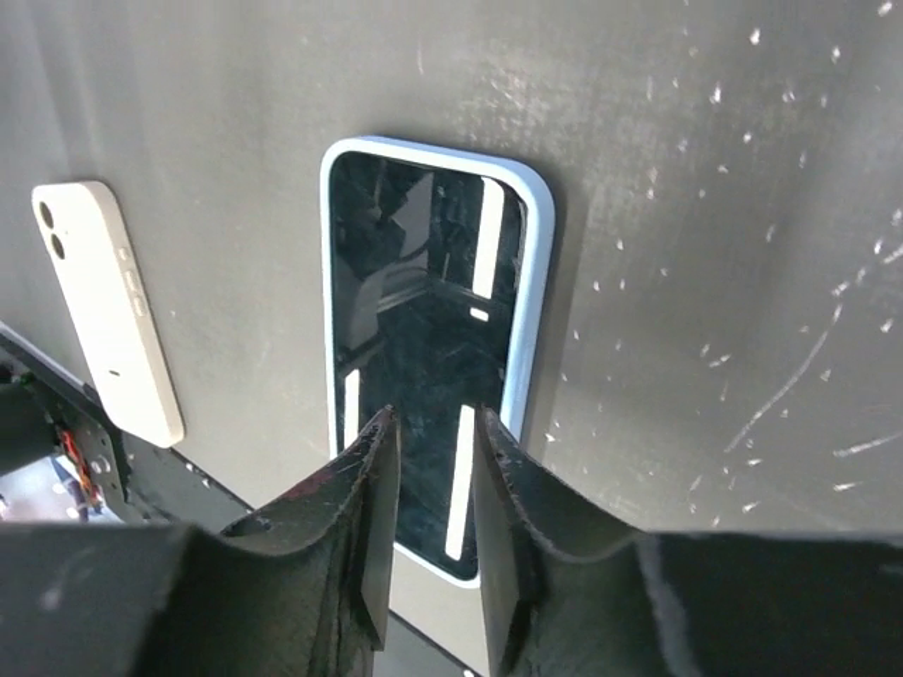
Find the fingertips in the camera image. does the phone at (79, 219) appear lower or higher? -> Higher.
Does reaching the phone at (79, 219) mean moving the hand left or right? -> Left.
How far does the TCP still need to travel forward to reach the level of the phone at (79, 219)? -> About 148 mm.
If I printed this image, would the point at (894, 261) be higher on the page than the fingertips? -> Yes.
